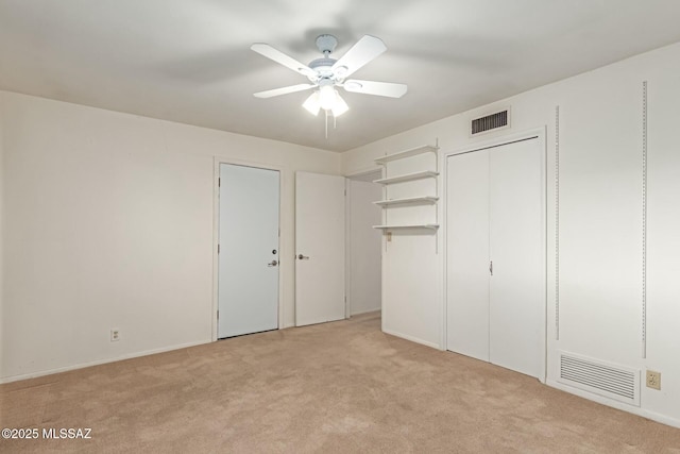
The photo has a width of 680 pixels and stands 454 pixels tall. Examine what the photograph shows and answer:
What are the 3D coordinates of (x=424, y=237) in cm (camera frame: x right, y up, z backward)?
(95, -12, -396)

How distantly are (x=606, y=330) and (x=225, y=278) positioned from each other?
365 cm

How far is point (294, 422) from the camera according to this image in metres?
2.27

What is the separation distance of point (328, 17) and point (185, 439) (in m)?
2.58

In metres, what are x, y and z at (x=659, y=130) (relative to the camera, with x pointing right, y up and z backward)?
(2.12, 0.64, -2.33)

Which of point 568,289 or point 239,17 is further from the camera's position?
point 568,289

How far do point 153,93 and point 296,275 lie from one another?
266 centimetres

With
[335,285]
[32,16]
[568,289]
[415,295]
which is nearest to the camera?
[32,16]

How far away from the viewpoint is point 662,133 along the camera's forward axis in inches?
91.1

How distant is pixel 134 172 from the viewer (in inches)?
141

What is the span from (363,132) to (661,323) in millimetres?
3175

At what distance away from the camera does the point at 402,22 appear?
6.61 feet

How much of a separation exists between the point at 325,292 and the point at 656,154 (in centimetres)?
375

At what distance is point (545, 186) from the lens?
288cm

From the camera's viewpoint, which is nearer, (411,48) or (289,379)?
(411,48)

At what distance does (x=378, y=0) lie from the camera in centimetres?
182

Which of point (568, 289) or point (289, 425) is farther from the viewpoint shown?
point (568, 289)

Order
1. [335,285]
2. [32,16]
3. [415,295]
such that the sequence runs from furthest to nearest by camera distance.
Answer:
[335,285] > [415,295] > [32,16]

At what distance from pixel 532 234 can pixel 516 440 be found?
164cm

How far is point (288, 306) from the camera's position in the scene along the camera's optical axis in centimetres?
464

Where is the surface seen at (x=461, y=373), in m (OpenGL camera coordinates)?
(1.06, -1.28, -3.07)

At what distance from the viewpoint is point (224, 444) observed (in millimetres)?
2031

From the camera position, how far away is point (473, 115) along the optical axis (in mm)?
3463
